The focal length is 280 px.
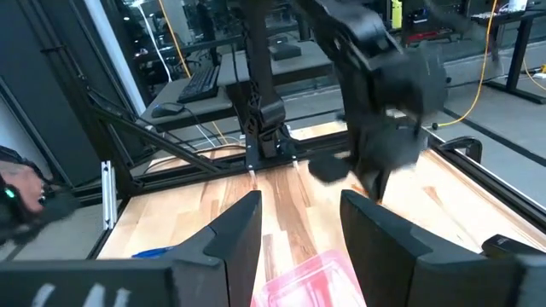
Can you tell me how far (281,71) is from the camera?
3.215ft

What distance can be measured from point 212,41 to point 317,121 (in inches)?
64.79

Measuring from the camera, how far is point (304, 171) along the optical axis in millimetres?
643

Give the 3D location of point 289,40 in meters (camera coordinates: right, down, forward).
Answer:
(0.053, -0.545, 1.321)

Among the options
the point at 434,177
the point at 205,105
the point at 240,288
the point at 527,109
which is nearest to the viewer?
the point at 240,288

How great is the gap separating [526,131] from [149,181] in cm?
273.1

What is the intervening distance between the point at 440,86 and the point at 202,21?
3449 mm

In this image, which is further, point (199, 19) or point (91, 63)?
point (199, 19)

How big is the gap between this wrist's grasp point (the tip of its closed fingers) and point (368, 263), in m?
0.036

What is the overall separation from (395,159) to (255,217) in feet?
1.120

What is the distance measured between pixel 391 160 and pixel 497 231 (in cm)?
20.8

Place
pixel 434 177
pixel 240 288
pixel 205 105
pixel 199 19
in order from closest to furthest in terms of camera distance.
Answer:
pixel 240 288, pixel 434 177, pixel 205 105, pixel 199 19

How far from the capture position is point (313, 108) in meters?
3.289

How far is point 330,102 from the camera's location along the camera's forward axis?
3.364m

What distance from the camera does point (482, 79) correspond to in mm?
3186

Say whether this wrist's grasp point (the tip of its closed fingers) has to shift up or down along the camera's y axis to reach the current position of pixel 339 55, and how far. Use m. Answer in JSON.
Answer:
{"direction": "up", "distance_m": 0.155}

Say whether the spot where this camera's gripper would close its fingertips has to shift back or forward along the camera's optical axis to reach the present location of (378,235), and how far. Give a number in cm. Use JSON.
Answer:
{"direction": "back", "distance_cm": 3.6}

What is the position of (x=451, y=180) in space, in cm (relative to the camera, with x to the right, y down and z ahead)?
(33.4, 5.1, 52.9)

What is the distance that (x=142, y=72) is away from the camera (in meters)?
3.370

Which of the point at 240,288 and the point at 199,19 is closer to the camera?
the point at 240,288

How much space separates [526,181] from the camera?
169.1 centimetres

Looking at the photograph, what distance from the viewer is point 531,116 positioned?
7.735 feet

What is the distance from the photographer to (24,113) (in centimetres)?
229.5

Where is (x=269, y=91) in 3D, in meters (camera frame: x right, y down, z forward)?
(-0.020, -0.131, 0.580)

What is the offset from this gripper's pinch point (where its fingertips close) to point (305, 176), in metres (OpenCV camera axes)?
(0.051, 0.033, 0.516)

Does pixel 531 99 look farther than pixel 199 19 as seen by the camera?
No

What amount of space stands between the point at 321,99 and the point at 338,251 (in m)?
3.214
